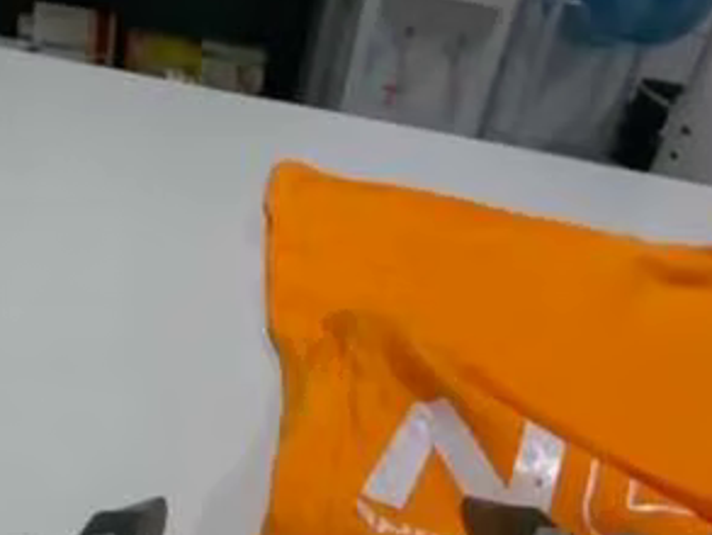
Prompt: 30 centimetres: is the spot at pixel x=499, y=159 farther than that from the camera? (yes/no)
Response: yes

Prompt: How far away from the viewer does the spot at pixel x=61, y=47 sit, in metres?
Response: 1.751 metres

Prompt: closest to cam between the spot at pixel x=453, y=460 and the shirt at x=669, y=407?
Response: the spot at pixel x=453, y=460

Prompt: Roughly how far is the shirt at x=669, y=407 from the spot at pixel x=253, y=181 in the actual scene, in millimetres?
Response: 263 millimetres

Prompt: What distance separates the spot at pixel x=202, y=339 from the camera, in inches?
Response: 12.7 inches

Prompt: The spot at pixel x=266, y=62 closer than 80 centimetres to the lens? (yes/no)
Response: no

